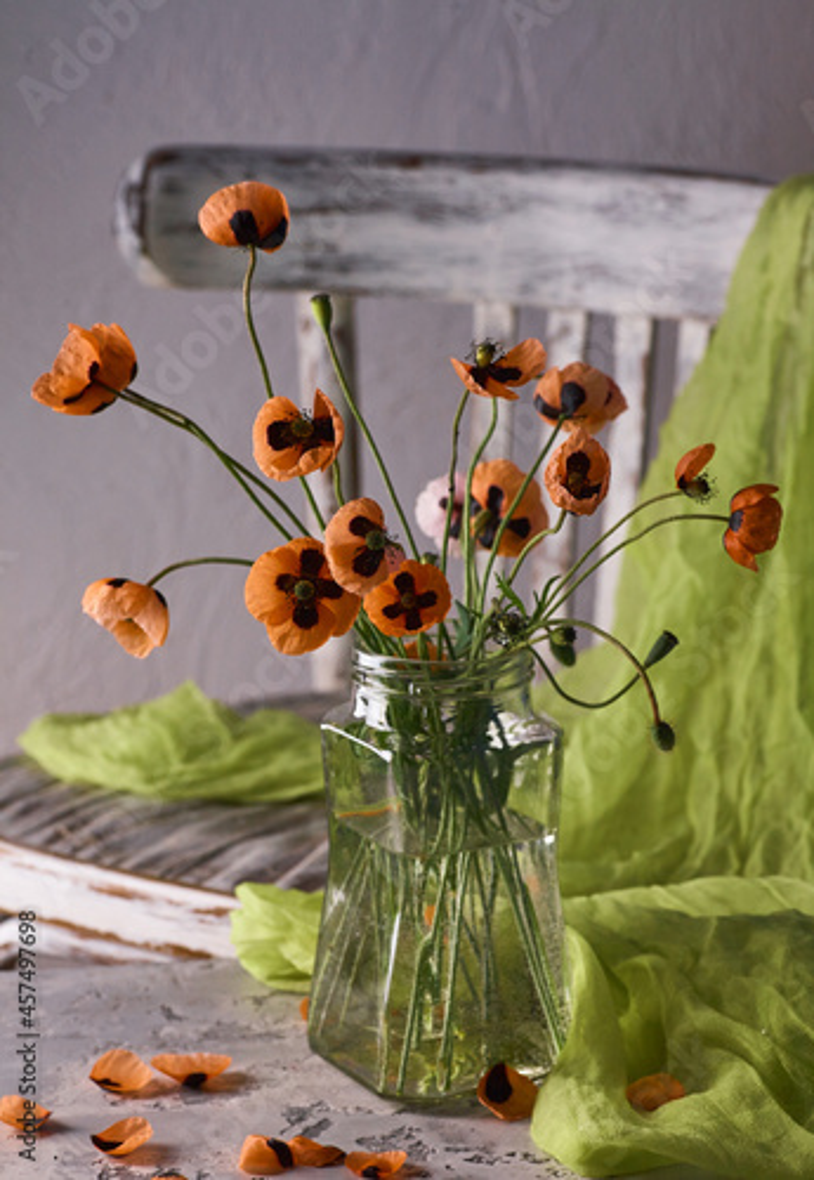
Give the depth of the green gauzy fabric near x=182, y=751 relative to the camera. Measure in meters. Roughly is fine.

About 1.30 meters.

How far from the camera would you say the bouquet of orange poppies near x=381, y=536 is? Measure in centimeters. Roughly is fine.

About 78 centimeters.

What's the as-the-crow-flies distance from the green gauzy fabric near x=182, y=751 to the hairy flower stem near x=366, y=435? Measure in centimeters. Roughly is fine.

About 54 centimeters.

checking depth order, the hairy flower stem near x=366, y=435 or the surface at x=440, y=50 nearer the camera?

The hairy flower stem near x=366, y=435.

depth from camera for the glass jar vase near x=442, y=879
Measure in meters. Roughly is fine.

About 0.86 meters.

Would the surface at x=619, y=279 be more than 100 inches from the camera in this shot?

No.

